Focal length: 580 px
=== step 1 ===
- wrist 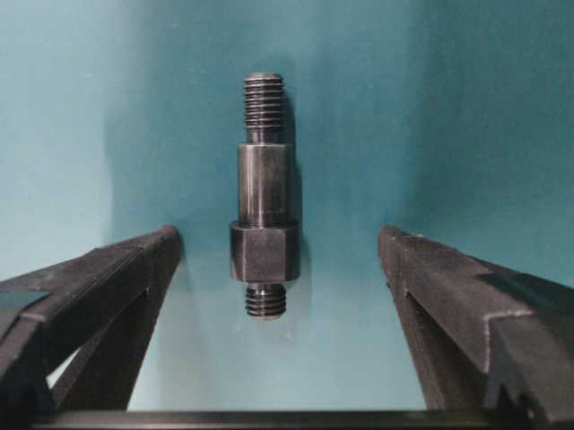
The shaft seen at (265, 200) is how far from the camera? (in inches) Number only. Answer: 6.1
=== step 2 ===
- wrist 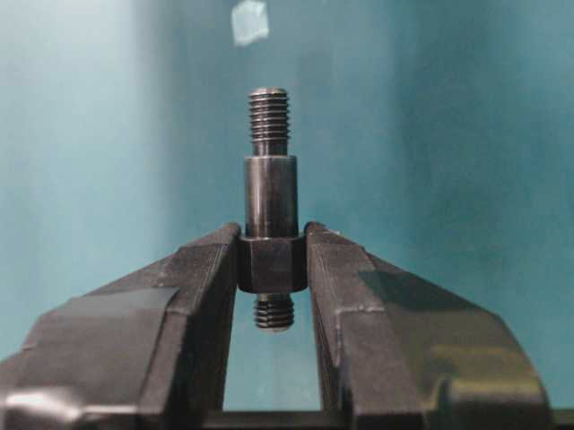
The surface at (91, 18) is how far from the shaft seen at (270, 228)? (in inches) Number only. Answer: 4.3
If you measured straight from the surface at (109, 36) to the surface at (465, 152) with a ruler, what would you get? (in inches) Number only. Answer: 5.1
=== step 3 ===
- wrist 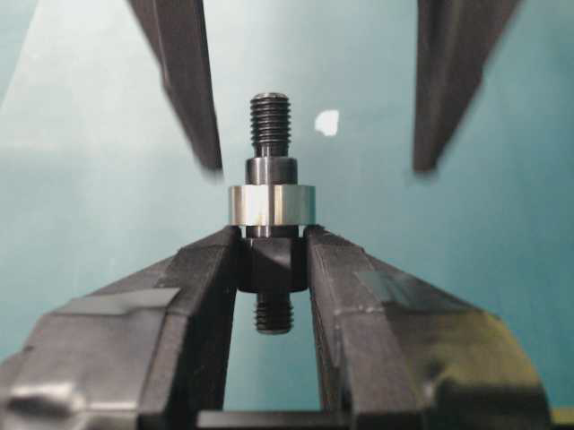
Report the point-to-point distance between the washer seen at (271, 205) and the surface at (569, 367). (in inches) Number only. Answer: 6.1
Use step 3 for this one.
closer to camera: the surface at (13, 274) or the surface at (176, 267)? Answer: surface at (176, 267)
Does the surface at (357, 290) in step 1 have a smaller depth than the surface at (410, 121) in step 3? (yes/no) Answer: Yes.
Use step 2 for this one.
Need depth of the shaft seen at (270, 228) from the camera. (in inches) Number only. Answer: 6.1
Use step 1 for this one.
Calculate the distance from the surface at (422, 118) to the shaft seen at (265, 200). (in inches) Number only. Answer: 2.0
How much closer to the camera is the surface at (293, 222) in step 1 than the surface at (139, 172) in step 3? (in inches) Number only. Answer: 5.2
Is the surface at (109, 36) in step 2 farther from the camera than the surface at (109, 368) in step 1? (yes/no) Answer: Yes.
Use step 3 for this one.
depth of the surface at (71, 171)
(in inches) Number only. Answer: 11.7
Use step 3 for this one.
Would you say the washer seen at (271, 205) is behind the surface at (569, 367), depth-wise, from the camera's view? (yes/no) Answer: No.
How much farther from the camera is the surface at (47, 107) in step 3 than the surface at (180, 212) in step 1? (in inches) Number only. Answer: 6.0
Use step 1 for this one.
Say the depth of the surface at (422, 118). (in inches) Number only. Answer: 6.4
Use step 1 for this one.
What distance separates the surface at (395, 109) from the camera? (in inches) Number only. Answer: 6.4
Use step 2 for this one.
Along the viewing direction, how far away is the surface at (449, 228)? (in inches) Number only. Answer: 7.7
